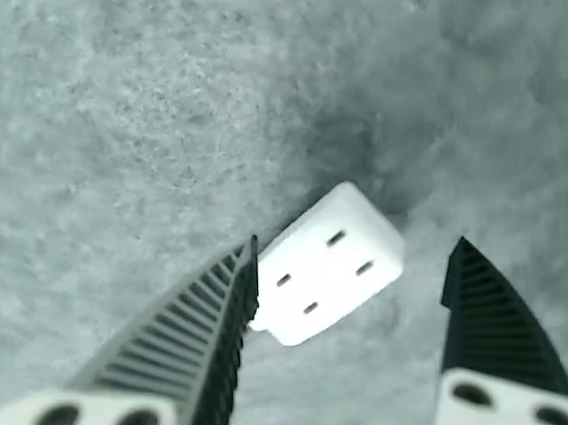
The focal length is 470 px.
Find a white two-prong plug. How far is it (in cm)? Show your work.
Position in the image: (338, 256)
Edges: (284, 231), (351, 311)
Size in pixels = √((351 − 284)² + (311 − 231)²) = 104 px
Real size ≈ 3.0 cm
Depth = focal length × real size / size in pixels = 470 × 3.0 / 104 = 13.6 cm
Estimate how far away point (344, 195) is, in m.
0.13
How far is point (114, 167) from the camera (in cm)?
15.0
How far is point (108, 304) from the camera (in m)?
0.16
